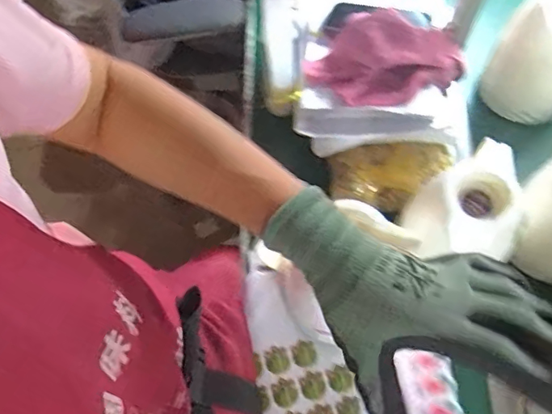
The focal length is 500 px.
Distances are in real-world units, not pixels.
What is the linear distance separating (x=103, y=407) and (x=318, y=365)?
442 millimetres

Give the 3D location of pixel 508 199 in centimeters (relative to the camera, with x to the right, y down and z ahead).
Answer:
(26.1, -0.8, 55.3)

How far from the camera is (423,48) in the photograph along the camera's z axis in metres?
0.685

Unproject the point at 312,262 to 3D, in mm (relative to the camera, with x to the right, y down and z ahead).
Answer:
(24, 37, 326)

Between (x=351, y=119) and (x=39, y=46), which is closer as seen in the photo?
(x=39, y=46)

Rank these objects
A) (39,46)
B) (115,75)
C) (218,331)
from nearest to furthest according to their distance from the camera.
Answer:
(39,46) → (115,75) → (218,331)

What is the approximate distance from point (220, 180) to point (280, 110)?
0.473 meters

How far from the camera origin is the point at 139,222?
0.790 meters

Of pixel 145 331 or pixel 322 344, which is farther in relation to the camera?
pixel 322 344

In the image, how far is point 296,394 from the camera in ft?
2.140

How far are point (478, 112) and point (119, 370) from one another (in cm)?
78.0

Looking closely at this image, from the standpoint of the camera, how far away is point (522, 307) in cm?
30.6

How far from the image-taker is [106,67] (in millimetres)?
384

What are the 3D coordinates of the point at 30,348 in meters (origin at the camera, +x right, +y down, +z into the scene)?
(-0.105, 0.061, 0.217)

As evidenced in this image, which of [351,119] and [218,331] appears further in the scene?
[351,119]

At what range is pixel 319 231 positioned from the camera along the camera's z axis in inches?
12.78

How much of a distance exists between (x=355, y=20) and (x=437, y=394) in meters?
0.508

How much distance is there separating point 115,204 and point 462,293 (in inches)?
23.89

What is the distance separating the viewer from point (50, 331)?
232 millimetres

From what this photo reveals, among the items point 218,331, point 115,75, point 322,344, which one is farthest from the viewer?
point 322,344

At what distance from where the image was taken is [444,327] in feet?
0.972

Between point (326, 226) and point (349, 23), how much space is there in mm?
461

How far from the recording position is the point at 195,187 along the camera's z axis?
1.197 ft
